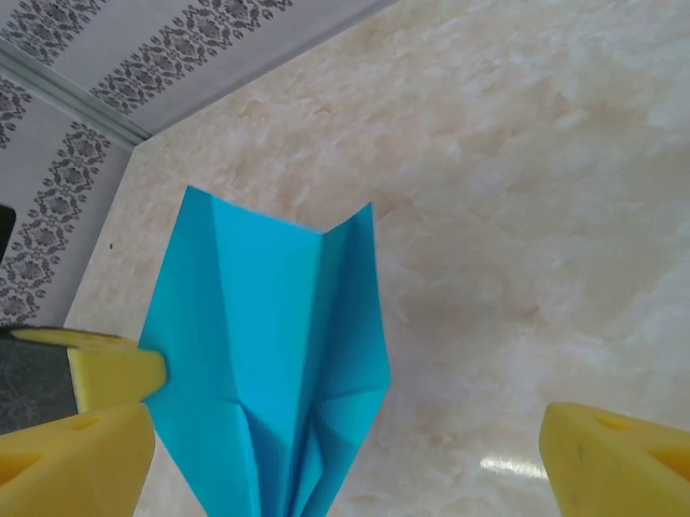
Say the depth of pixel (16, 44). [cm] 65.7cm
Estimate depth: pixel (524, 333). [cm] 24.1cm
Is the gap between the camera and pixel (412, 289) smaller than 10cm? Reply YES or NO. NO
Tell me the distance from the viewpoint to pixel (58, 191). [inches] 27.8in
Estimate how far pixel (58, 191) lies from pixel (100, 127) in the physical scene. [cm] 14.1cm
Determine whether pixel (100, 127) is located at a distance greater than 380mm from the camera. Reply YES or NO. YES
